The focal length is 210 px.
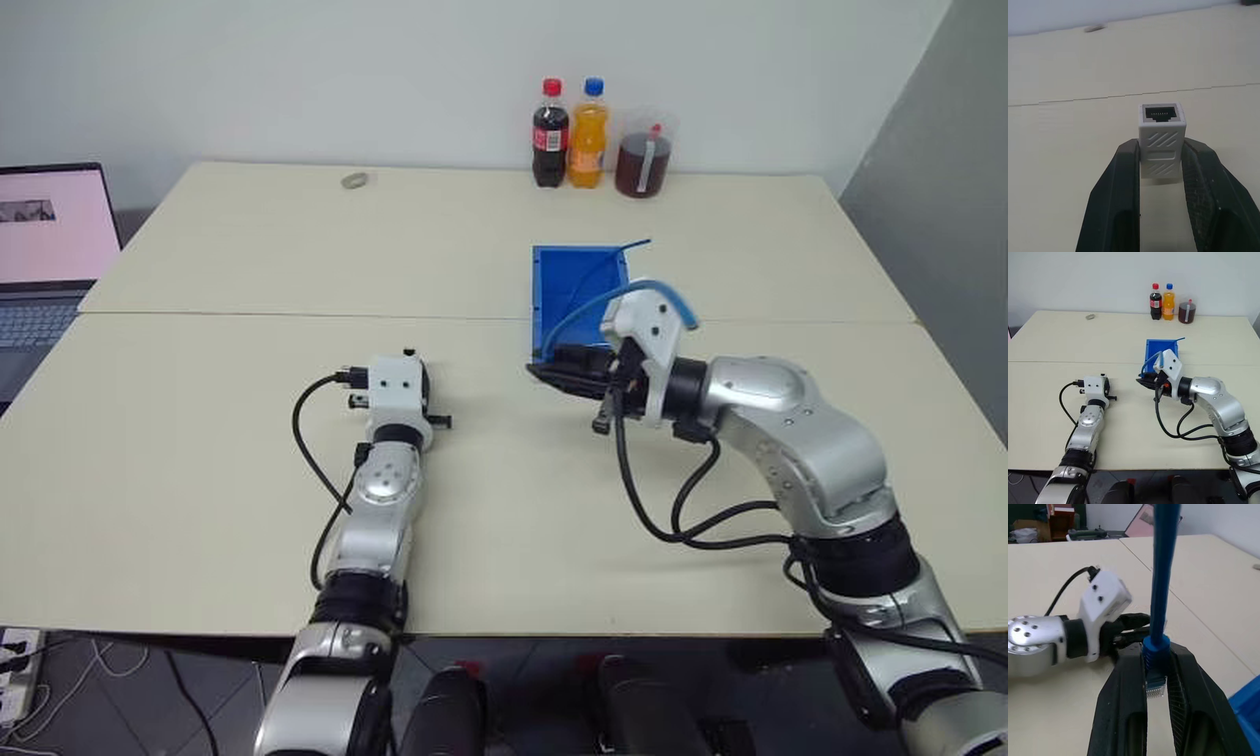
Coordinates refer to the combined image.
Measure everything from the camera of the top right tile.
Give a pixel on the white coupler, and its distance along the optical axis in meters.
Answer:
[1159, 137], 0.092 meters

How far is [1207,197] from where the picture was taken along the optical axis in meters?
0.06

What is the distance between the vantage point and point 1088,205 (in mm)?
63

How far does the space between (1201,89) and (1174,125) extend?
0.467 feet

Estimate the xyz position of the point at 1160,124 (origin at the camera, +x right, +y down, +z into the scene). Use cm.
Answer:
(1.1, 0.0, 8.9)

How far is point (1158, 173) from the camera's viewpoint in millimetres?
104

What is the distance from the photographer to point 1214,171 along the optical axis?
67 millimetres

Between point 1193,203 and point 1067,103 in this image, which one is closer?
point 1193,203

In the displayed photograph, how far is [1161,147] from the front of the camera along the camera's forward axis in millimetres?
95

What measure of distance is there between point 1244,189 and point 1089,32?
546mm

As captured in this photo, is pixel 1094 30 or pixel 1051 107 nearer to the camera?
pixel 1051 107

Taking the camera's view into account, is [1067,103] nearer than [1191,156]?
No

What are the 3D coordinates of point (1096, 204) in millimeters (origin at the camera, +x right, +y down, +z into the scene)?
(-11, 23, 63)

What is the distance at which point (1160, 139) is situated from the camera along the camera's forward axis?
0.304 feet

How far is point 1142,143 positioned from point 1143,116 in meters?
0.01

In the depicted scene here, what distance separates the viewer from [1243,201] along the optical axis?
0.06 m

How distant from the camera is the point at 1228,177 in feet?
0.21
